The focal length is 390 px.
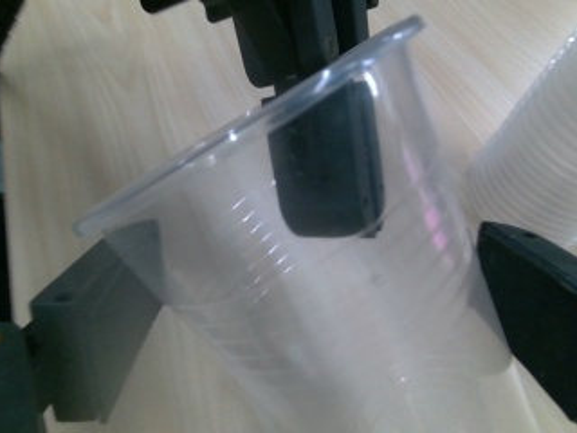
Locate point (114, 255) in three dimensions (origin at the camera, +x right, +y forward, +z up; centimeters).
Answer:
(-3.7, 8.3, -0.8)

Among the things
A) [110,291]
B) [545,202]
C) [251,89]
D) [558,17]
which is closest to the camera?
[110,291]

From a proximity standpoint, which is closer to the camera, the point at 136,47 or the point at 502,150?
the point at 502,150

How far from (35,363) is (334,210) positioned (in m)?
0.07

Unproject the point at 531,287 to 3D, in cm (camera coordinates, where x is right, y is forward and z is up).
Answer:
(5.0, 8.2, -1.5)

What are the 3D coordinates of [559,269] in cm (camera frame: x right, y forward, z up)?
(5.3, 7.7, -1.0)

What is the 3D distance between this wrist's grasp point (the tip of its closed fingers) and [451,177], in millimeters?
146

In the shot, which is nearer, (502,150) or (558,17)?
(502,150)

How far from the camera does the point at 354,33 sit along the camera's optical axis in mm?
107

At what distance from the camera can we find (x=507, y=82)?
0.29m

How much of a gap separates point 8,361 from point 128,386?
105mm

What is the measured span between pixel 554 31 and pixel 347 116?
35.3 cm

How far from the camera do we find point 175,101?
0.779ft

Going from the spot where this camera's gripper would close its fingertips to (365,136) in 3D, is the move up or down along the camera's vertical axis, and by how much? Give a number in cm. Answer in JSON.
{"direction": "up", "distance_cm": 2.7}

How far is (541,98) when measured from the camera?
171 millimetres

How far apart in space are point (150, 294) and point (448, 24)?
0.33m

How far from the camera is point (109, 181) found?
0.658 feet

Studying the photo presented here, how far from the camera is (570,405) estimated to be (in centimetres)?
7.3

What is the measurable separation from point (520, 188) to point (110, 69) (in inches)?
9.65

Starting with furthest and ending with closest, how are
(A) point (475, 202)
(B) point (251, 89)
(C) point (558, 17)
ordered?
(C) point (558, 17)
(B) point (251, 89)
(A) point (475, 202)

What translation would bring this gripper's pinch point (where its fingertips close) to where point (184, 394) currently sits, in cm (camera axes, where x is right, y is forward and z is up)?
(-4.7, 3.9, -6.1)

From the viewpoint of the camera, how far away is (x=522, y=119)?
0.604 feet

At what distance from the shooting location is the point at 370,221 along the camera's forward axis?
98 mm

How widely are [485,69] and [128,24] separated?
0.26m

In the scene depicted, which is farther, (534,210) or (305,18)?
(534,210)

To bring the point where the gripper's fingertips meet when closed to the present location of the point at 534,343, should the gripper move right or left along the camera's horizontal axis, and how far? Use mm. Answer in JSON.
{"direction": "right", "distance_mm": 45}

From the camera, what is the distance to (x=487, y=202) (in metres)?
0.21
